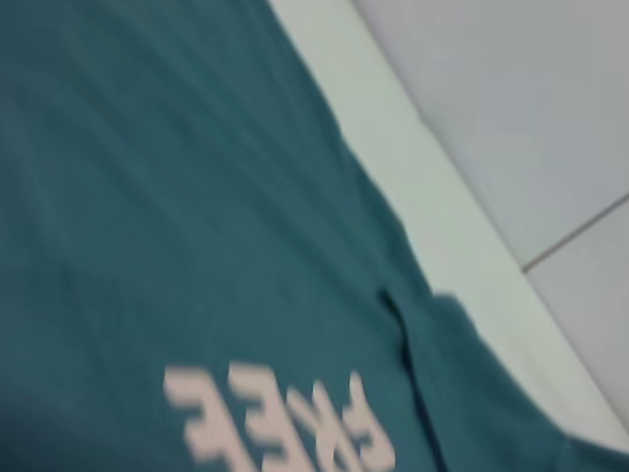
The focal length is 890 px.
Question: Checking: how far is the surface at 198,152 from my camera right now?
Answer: I'd say 0.45 metres.

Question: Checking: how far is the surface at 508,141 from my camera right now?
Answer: I'd say 0.94 metres.

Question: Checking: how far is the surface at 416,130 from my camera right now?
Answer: I'd say 0.90 metres.

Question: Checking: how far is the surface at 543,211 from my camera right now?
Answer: I'd say 0.91 metres.

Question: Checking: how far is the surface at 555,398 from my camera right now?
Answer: I'd say 0.72 metres.

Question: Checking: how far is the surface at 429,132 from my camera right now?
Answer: I'd say 0.94 metres.

